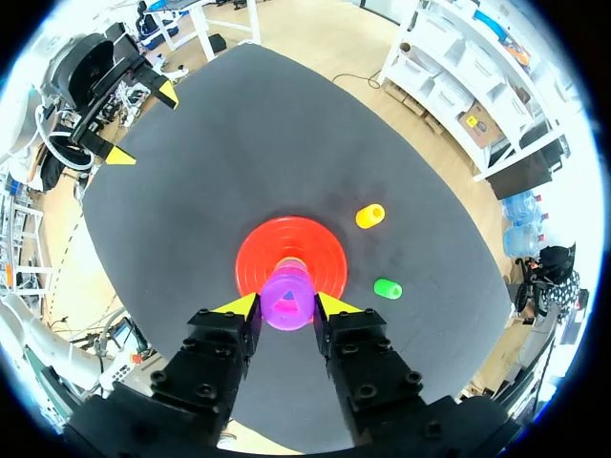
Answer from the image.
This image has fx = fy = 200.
depth order the point at column 303, row 139 vs the point at column 328, row 70 - farther:
The point at column 328, row 70.
estimated depth of the point at column 215, row 301:
300 mm.
the point at column 302, row 170 camera range:
335 mm.
the point at column 328, row 70 → the point at column 367, row 135 length:
1386 mm.
nearest to cam (the point at column 367, row 135|the point at column 405, row 297):
The point at column 405, row 297.
